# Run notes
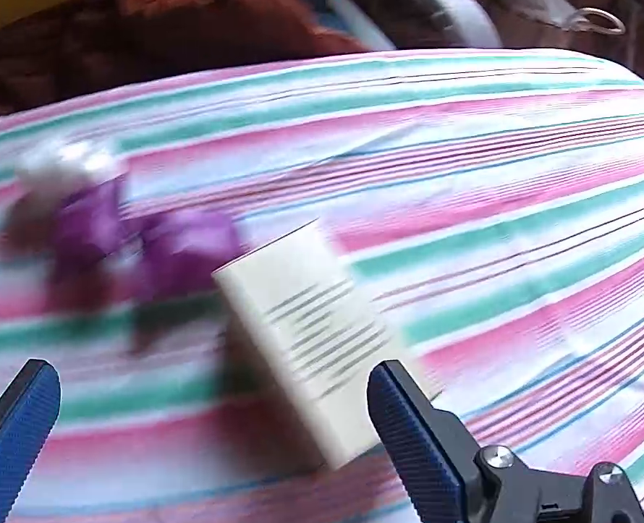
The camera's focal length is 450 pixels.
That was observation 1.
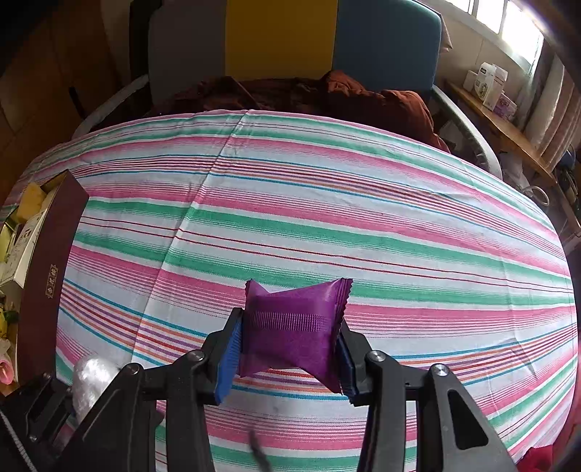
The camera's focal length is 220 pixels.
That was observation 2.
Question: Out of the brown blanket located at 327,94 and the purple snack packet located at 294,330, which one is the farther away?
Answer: The brown blanket, I'd say.

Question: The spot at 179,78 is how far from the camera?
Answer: Close to 0.611 m.

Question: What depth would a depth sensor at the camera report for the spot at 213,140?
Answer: Looks like 0.243 m.

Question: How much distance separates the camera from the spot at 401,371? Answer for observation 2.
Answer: Roughly 0.067 m.

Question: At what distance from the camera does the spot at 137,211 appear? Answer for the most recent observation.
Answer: It's roughly 0.189 m from the lens.

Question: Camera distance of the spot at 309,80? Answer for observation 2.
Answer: Approximately 0.532 m.

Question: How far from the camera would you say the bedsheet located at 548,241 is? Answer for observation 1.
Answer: Roughly 0.280 m from the viewpoint.

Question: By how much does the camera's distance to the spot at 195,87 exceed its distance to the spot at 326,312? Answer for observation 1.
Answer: Estimated 0.143 m.

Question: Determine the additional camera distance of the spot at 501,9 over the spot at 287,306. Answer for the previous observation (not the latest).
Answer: I'd say 0.600 m.

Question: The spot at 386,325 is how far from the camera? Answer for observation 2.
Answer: Depth: 0.150 m.

